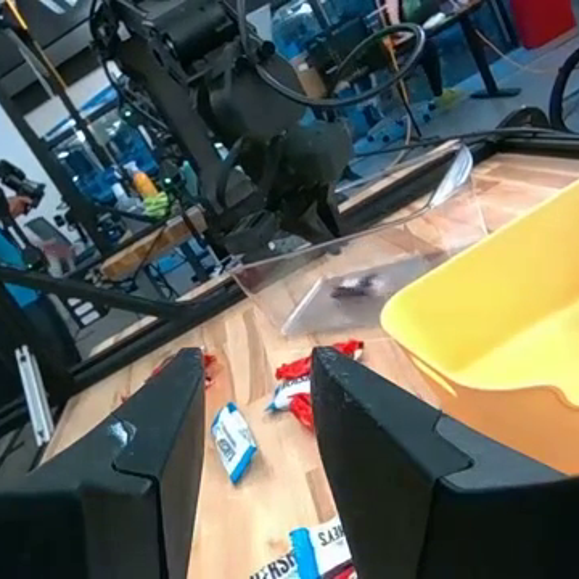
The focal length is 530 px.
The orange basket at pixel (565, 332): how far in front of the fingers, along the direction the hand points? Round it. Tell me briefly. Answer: 9in ahead.
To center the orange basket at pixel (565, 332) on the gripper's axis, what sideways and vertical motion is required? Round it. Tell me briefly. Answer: You'd move 9in to the right and 4in down.
